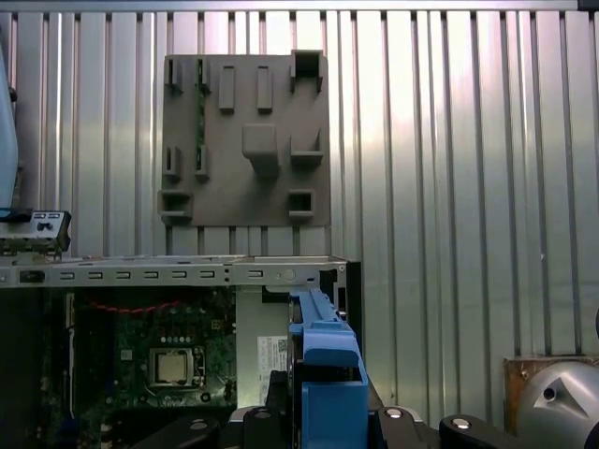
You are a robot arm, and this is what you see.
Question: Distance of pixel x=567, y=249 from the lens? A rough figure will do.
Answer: 47 centimeters, roughly.

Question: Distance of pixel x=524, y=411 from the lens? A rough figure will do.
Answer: 44 centimeters, roughly.

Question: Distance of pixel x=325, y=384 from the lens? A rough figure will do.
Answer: 11 centimeters, roughly.

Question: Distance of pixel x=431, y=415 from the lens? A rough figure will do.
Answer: 46 centimeters, roughly.

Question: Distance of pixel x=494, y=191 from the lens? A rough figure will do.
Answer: 47 centimeters, roughly.

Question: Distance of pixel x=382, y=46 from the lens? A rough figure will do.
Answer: 48 centimeters, roughly.

